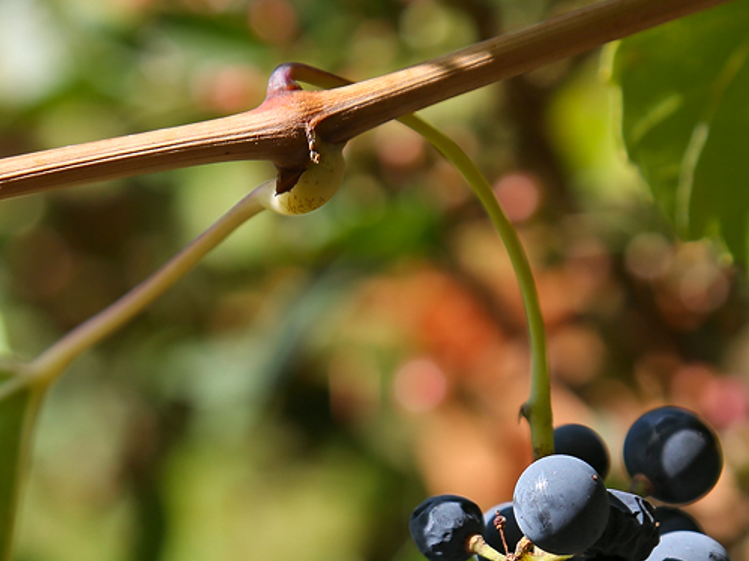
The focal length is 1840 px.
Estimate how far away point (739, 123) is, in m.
0.219
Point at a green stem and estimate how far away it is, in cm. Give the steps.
Location: (506, 236)
Opposite edges: (305, 63), (550, 449)
Span in pixels = sqrt((550 - 305)**2 + (449 - 63)**2) = 457 px
Physical span ~ 4.5 cm
Distance = focal length * physical span / span in pixels = 1840 * 4.5 / 457 = 18.1 cm
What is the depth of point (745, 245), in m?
0.226
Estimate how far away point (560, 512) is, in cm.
16.4
